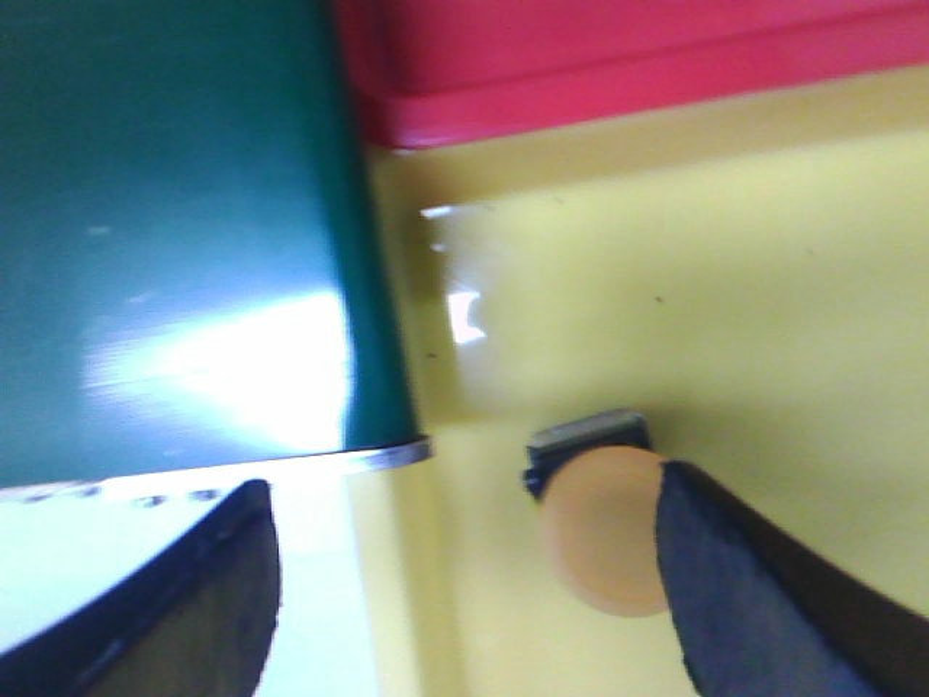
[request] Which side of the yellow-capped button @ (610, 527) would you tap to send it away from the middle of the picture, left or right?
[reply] left
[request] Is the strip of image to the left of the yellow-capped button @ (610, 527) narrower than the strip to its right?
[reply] no
